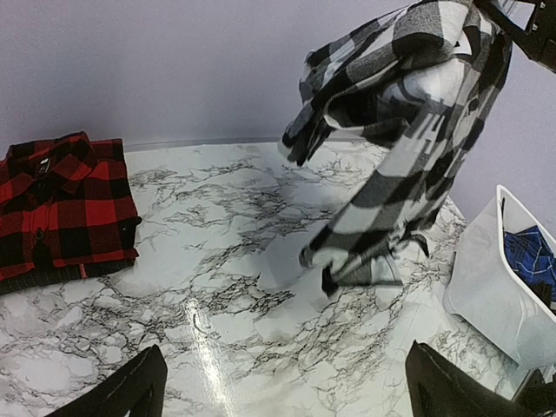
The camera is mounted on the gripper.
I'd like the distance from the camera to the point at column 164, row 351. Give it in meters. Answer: approx. 0.30 metres
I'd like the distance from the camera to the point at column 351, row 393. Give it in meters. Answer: approx. 0.34 metres
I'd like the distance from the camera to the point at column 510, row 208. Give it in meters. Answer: approx. 0.51 metres
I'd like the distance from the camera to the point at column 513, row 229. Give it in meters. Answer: approx. 0.51 metres
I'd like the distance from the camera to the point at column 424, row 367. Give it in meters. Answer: approx. 0.08 metres
